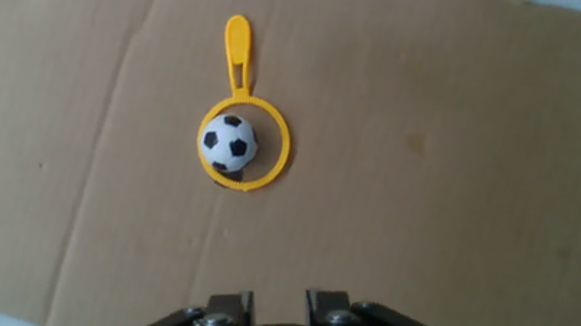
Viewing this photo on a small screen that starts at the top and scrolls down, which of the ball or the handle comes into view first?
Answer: the handle
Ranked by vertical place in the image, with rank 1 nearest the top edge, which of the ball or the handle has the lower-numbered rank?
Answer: the handle
